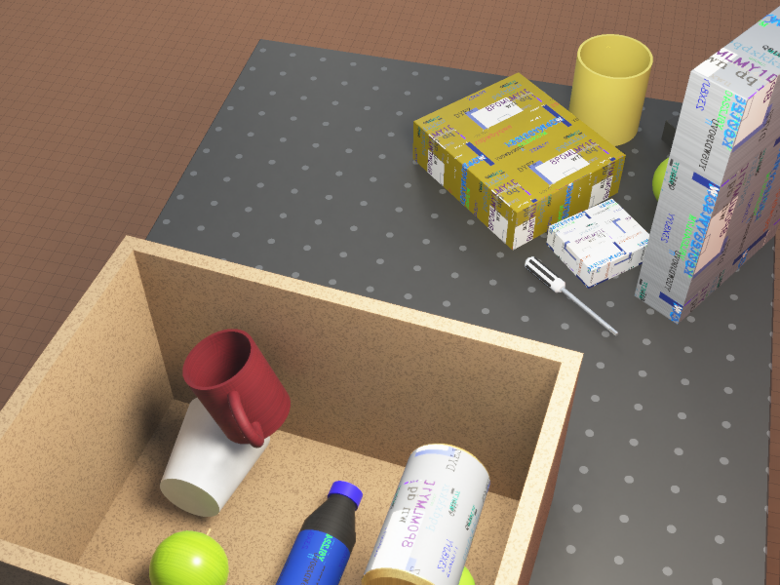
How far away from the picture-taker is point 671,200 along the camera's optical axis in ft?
3.39

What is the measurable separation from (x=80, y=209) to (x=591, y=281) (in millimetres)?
1305

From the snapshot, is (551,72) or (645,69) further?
(551,72)

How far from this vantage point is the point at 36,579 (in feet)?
2.34

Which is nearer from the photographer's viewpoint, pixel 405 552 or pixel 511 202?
pixel 405 552

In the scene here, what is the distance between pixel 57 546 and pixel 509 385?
408 millimetres

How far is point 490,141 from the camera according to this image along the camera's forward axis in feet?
4.05

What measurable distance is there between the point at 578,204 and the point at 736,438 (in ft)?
1.09

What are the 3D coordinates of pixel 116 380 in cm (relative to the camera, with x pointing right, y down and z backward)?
(-24.1, 7.8, -93.2)

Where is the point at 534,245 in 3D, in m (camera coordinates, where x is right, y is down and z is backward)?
(0.165, -0.054, -1.207)

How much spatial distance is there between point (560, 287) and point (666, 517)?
282 mm

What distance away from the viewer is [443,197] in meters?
1.26

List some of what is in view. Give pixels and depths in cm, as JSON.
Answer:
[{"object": "cup", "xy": [206, 464], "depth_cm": 93.0}]

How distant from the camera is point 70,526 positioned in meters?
0.92

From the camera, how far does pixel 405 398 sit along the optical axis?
3.038ft

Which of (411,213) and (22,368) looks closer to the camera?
(411,213)

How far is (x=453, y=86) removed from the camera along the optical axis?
140.0 cm

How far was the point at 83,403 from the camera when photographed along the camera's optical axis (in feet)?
2.90
